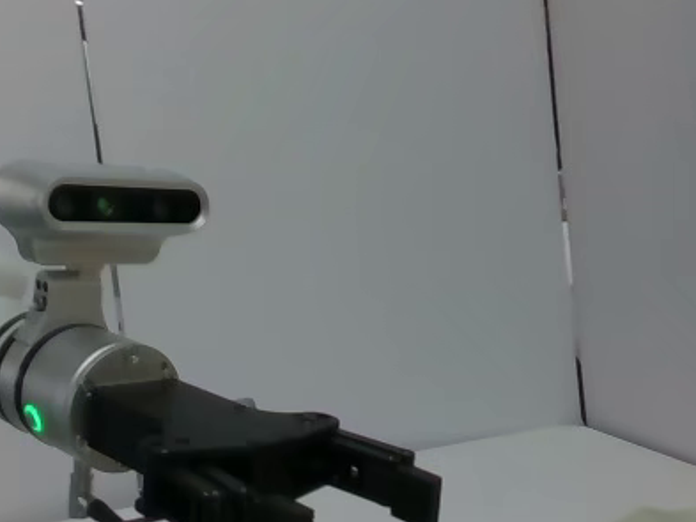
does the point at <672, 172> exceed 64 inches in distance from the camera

No.

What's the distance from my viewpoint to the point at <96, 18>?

I'd estimate 82.0 centimeters.

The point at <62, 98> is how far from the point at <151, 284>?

~16.0 centimeters

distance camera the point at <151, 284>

Maybe 85.4 centimeters.

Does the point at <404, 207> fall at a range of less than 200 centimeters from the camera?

Yes.

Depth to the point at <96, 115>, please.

Roughly 82.7 centimeters.

